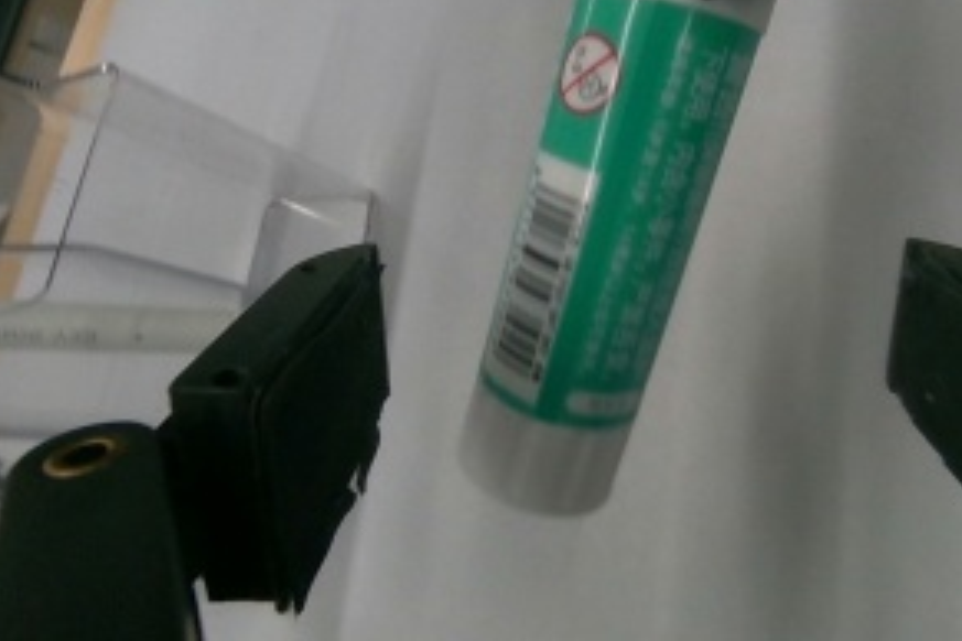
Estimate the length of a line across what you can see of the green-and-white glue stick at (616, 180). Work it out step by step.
True size ≈ 2.3 cm
Edge pixels: (536, 160), (706, 203)
Size in pixels = sqrt((706 - 536)^2 + (203 - 160)^2) = 175 px
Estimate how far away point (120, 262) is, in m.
0.164
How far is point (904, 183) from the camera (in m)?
0.152
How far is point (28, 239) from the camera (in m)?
0.198
